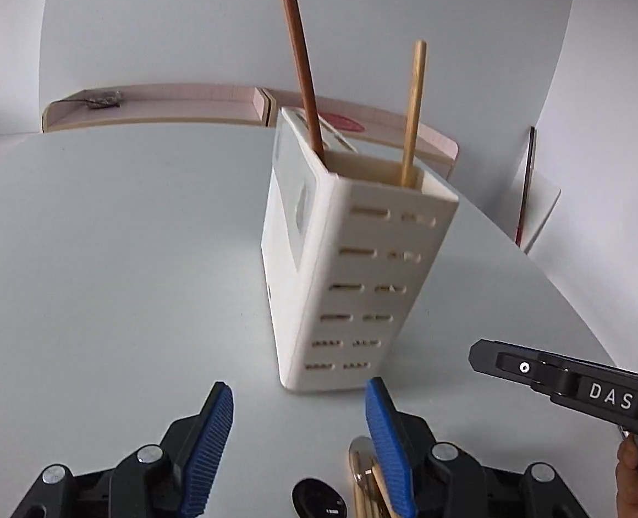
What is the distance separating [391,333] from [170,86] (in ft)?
4.491

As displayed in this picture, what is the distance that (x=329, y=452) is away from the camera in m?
0.210

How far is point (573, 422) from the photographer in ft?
0.907

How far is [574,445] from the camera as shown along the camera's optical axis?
0.249m

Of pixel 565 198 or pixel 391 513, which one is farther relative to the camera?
pixel 565 198

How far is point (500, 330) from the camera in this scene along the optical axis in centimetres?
37.9

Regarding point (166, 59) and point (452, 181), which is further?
point (452, 181)

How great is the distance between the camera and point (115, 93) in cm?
105.4

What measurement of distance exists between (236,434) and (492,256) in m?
0.523

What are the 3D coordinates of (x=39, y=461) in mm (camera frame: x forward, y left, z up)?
(137, 190, -129)

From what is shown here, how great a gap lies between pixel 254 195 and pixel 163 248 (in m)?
0.194

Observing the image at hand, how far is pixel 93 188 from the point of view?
17.25 inches

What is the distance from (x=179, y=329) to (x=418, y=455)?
0.242m

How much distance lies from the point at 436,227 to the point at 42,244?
0.421 m

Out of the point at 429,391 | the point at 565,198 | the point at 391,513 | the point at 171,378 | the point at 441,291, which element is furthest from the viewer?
the point at 565,198

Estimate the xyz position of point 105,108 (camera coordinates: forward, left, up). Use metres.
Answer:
(0.985, 0.769, 0.595)

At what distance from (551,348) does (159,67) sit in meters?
1.524

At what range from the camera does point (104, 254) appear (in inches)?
12.77

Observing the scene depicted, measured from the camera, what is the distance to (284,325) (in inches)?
9.88

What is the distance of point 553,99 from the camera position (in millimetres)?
1521

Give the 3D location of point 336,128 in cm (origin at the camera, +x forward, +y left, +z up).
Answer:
(115.9, -6.7, 47.3)

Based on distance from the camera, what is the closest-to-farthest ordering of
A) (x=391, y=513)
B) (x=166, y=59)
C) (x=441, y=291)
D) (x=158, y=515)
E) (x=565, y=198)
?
(x=158, y=515) → (x=391, y=513) → (x=441, y=291) → (x=166, y=59) → (x=565, y=198)

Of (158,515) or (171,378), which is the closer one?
(158,515)
